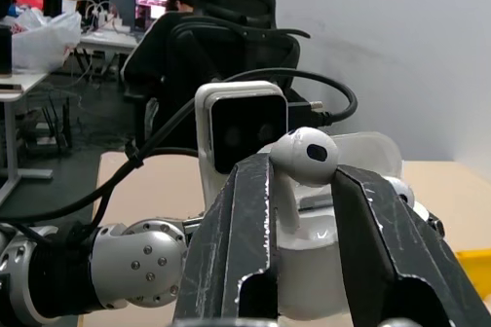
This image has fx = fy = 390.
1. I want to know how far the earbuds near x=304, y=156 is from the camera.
10 cm
